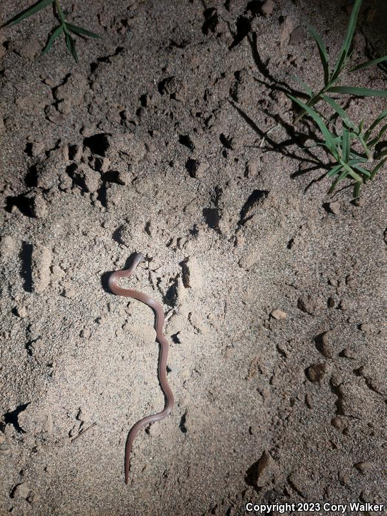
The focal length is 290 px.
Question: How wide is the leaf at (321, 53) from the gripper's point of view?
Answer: 0.6 centimetres

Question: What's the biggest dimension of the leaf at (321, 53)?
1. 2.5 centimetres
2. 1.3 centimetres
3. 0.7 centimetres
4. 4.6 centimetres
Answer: 4. 4.6 centimetres

